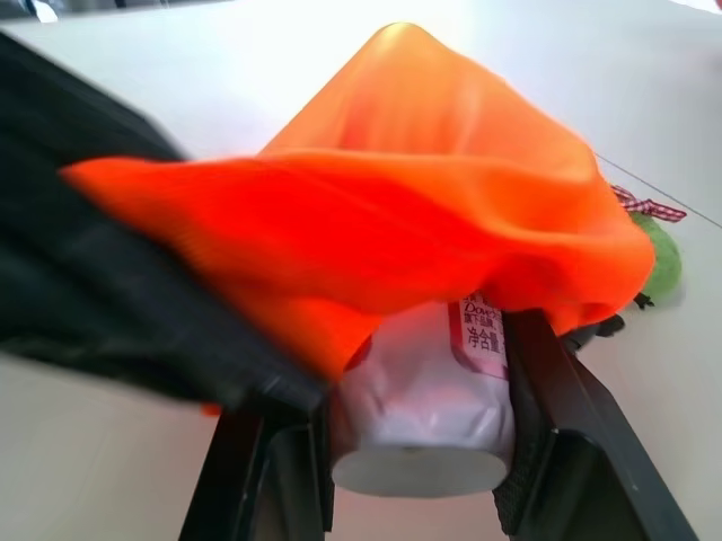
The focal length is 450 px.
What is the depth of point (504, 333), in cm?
7.1
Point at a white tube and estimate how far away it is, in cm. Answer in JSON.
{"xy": [423, 418], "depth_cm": 6.0}
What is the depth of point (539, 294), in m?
0.071
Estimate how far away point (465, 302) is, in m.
0.070
